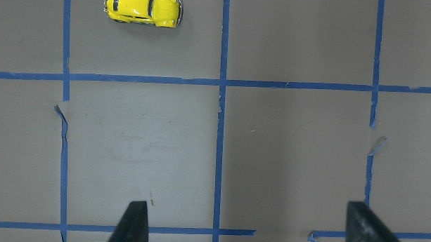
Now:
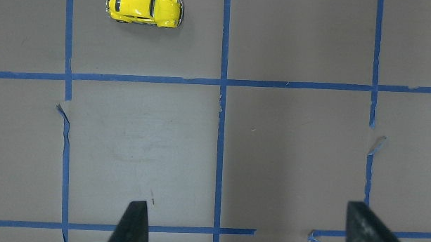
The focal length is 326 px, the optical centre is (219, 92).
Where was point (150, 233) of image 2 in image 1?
[150, 234]
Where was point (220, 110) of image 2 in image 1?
[219, 111]
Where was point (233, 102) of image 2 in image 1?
[233, 103]
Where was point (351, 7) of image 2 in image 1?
[351, 6]
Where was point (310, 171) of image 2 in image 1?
[310, 172]
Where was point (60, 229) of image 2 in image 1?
[58, 230]
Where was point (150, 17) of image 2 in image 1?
[149, 16]
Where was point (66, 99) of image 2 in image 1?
[64, 99]
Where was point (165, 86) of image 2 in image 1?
[164, 87]
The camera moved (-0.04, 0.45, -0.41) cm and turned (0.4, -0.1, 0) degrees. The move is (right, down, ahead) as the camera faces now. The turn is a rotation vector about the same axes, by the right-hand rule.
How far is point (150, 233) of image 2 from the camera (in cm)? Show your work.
In image 1: (150, 234)
Lens distortion: small
Without the rotation = (150, 234) rotated by (-0.4, 0.1, 0) degrees = (150, 237)
Disparity in y = 237 - 233 = 4 px, too small to triangulate
Depth by eye: about 52.1 cm
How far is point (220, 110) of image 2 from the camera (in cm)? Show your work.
In image 1: (219, 111)
Lens distortion: small
Without the rotation = (219, 111) rotated by (-0.4, 0.1, 0) degrees = (220, 113)
Disparity in y = 113 - 110 = 3 px, too small to triangulate
Depth by eye: about 51.5 cm
